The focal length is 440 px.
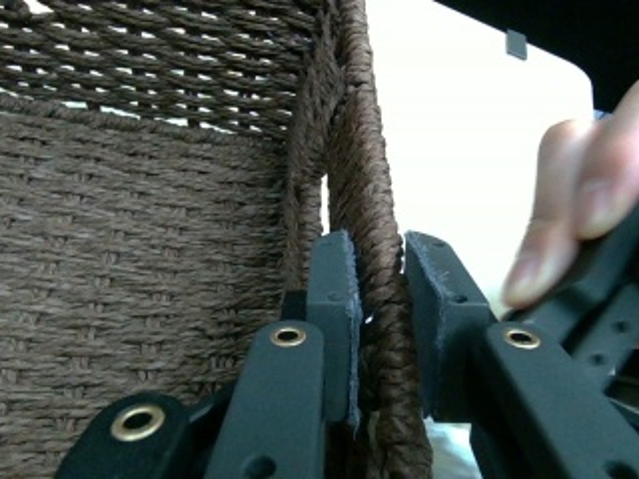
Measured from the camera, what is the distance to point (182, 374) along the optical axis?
0.615ft

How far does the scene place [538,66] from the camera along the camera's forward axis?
1.328 ft

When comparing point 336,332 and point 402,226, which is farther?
point 402,226

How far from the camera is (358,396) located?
88 millimetres

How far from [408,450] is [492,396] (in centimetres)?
1.8

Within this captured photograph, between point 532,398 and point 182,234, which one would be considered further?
point 182,234

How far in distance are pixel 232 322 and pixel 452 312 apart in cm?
14.7

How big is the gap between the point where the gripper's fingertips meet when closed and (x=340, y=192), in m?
0.038

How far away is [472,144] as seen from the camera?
32.0 cm

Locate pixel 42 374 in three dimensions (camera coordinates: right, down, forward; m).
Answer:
(-0.112, 0.055, 0.179)

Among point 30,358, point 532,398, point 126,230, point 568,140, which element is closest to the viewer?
point 532,398

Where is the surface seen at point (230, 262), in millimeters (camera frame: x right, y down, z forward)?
(-44, 11, 217)

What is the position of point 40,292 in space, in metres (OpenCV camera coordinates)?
(-0.122, 0.023, 0.195)

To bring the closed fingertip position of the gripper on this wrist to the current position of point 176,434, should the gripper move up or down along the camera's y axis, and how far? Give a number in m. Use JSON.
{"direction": "down", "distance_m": 0.017}

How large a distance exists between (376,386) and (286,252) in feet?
0.446

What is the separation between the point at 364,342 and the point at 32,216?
0.190 metres

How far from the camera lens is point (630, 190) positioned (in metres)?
0.099

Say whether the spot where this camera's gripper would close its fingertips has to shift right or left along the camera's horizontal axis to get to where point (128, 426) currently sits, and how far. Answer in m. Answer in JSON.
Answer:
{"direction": "left", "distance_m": 0.040}

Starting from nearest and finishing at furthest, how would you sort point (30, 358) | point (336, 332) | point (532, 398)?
point (532, 398) → point (336, 332) → point (30, 358)

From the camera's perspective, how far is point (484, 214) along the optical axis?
28.4 cm

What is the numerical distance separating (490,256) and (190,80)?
0.200 meters

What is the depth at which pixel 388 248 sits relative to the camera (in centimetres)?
9.6

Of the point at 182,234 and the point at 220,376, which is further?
the point at 182,234

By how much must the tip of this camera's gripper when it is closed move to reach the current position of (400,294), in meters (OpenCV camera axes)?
(0.002, 0.004, -0.024)

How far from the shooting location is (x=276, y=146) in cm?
25.4

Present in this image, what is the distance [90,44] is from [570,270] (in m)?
0.226

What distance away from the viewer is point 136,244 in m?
0.214
